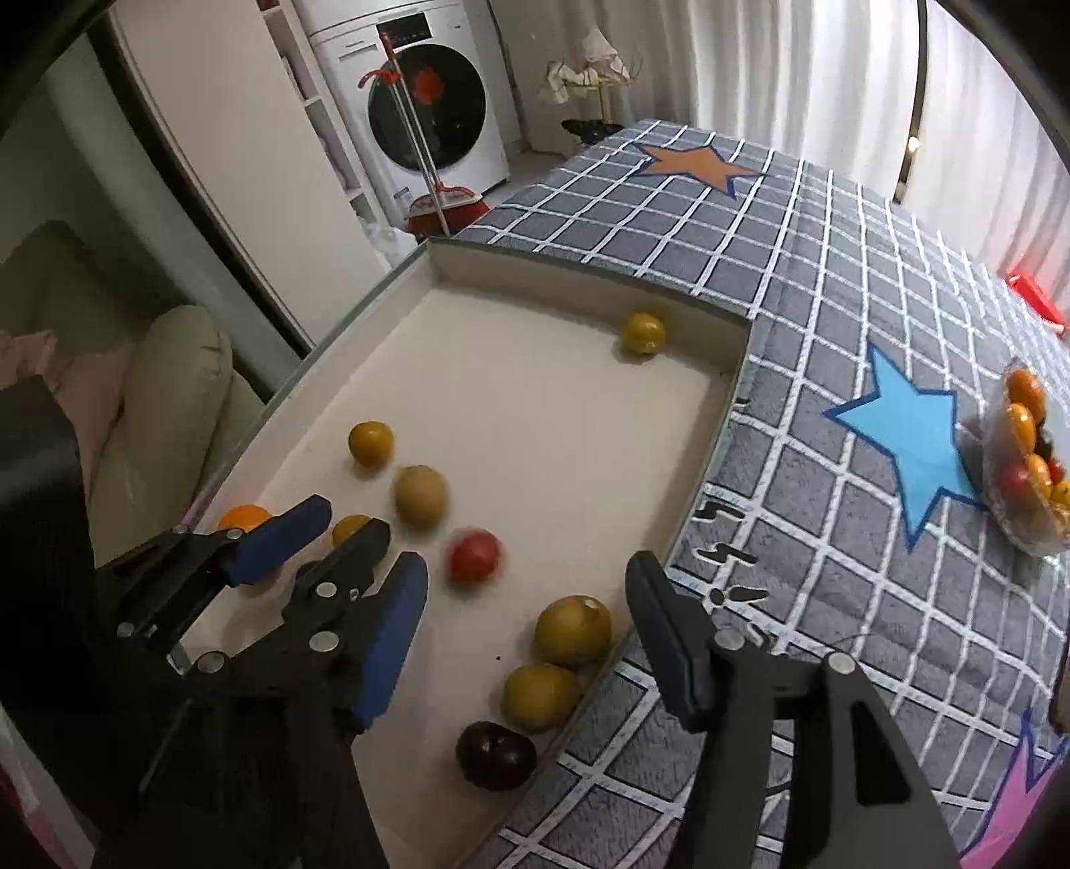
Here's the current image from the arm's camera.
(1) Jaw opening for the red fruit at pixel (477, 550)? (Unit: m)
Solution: about 0.021 m
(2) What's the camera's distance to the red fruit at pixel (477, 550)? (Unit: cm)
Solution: about 15.5 cm
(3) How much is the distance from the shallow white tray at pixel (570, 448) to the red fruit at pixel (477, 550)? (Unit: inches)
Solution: about 2.5 in
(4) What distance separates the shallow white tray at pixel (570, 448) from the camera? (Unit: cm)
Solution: about 18.7 cm
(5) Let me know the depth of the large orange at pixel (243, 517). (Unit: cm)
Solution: about 16.5 cm
